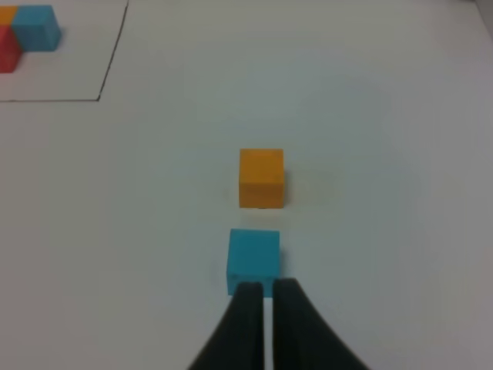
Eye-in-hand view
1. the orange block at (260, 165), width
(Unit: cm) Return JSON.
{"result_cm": 3.9}
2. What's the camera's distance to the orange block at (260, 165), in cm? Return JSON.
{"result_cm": 42.6}
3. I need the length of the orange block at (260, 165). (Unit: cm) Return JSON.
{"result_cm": 5.5}
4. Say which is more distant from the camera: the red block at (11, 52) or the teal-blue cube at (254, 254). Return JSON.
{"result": "red block"}
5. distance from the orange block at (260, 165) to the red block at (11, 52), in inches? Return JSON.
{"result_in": 13.6}
